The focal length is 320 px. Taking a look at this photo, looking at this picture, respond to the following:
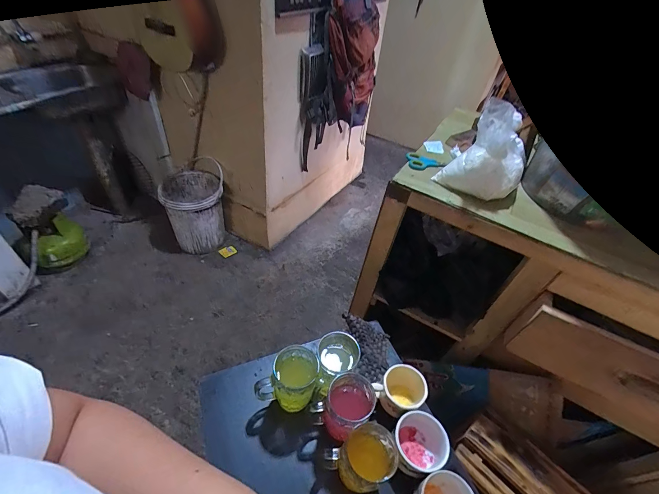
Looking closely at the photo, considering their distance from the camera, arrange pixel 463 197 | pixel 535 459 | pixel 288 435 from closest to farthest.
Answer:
pixel 288 435
pixel 463 197
pixel 535 459

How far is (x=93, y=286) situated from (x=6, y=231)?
1.210 feet

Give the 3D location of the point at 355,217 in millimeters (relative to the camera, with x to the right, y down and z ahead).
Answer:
(171, -193, 2090)

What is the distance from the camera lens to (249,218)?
1673 millimetres

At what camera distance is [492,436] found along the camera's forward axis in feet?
2.243

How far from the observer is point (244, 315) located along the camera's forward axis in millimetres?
1465

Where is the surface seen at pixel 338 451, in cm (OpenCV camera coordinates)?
(1.2, 29.8, 46.1)

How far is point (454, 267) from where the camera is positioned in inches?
28.73

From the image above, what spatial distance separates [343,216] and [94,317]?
142.9cm

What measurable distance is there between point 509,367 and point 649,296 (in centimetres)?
31.3

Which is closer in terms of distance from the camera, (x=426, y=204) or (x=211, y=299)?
(x=426, y=204)

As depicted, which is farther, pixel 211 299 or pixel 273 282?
pixel 273 282

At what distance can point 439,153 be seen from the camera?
73.5 cm

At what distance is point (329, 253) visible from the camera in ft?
6.077

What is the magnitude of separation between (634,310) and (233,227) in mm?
1607

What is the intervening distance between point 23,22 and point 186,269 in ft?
3.528

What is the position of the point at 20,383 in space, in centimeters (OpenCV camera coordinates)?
(-22.3, 9.8, 22.8)

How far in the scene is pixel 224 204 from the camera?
5.445ft

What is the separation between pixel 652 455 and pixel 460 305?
1.673 feet

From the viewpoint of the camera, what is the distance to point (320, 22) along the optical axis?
1411 millimetres

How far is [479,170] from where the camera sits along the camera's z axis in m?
0.583

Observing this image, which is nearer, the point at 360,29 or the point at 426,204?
the point at 426,204

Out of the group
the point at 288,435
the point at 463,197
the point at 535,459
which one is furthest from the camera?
the point at 535,459
